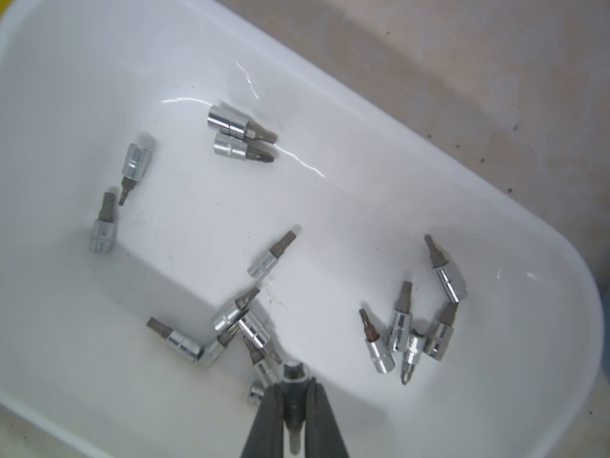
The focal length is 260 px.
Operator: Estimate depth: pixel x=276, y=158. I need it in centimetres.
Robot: 15.4 cm.
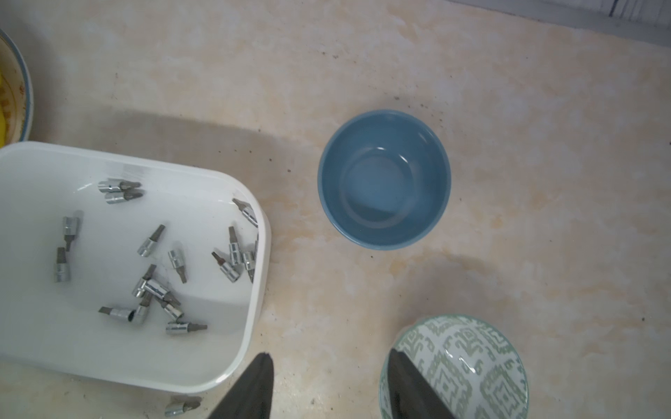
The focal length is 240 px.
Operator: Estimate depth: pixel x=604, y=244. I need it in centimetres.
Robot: 24.4 cm.
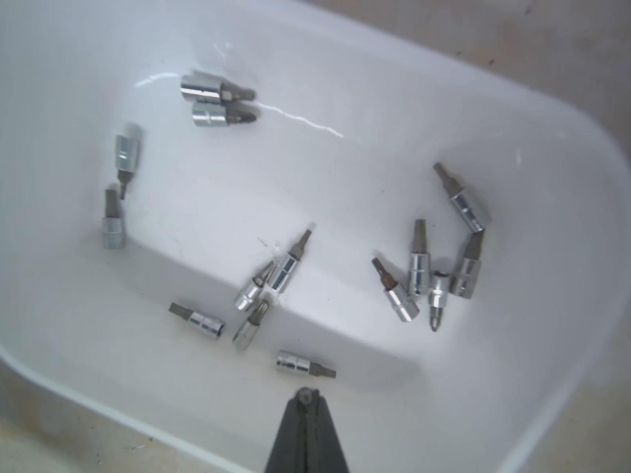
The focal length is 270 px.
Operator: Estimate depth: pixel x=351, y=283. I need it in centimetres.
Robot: 16.2 cm.
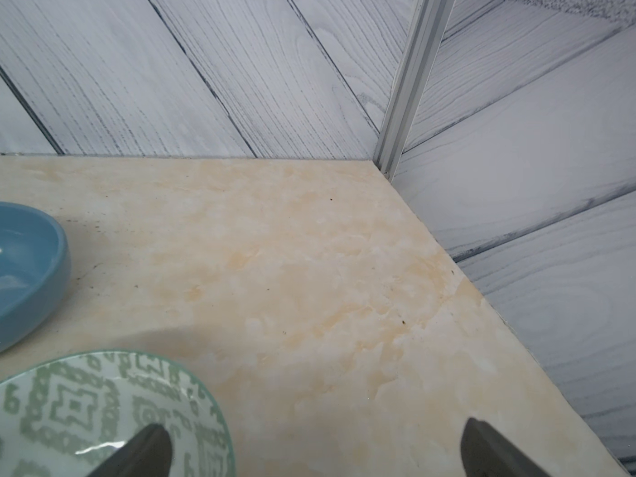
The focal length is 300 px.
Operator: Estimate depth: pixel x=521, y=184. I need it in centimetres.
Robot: 31.0 cm.
